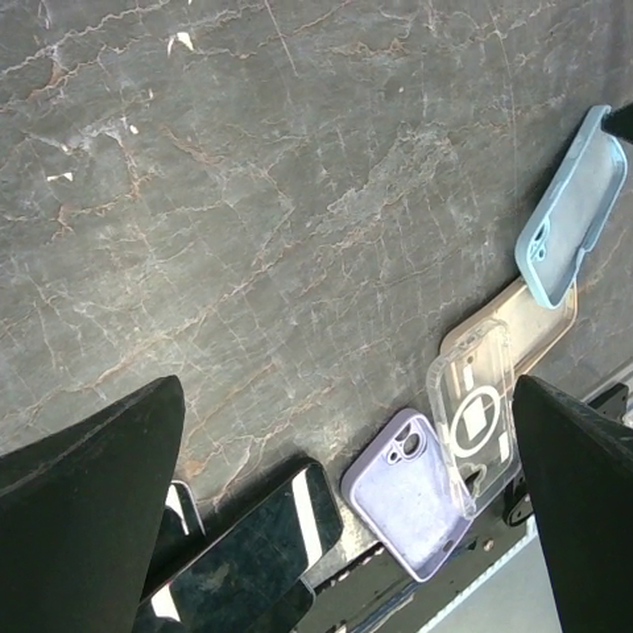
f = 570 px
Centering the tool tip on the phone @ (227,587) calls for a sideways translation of 66 mm left.
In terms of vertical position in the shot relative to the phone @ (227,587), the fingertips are further up.
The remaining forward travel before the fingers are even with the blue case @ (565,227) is 253 mm.
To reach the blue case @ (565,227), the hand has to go right.
